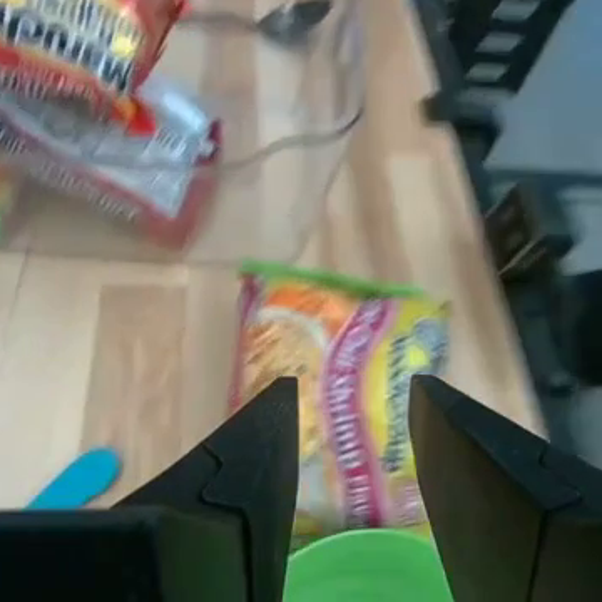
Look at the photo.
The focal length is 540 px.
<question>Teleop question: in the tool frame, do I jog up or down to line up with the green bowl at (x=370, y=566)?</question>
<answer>down</answer>
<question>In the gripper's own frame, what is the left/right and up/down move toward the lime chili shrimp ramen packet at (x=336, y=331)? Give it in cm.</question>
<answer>right: 0.1 centimeters, down: 4.4 centimeters</answer>
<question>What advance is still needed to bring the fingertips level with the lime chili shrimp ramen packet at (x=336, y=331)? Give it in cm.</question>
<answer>14.1 centimeters</answer>
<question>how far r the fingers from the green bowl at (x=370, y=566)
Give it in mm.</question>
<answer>128 millimeters</answer>
